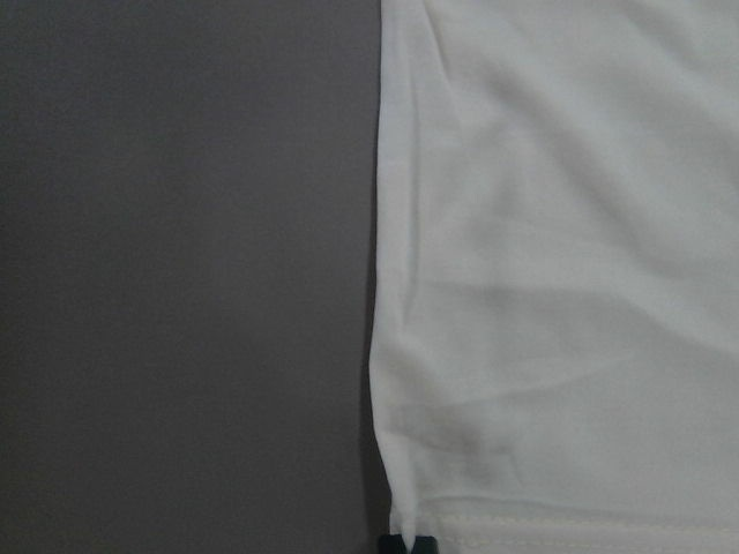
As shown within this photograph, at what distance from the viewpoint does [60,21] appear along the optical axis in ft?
0.534

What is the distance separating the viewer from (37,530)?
157 mm

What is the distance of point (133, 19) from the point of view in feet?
0.535

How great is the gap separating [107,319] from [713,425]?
0.184 metres

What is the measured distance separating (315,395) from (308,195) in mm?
60

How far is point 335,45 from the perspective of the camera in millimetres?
163

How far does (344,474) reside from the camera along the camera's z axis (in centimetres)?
15.9

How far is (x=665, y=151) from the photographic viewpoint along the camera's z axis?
164 mm

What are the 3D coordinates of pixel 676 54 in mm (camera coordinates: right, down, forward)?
(94, -69, 164)

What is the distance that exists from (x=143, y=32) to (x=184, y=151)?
0.039 m

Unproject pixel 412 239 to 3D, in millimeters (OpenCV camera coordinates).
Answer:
(13, -12, 162)

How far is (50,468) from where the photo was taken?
0.158m

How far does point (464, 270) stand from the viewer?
0.162 metres

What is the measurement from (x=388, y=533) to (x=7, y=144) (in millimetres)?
163

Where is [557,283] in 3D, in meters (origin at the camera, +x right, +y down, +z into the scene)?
(0.056, 0.001, 0.161)

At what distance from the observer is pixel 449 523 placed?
159mm

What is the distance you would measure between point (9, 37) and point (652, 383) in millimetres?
222

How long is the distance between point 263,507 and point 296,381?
38 millimetres
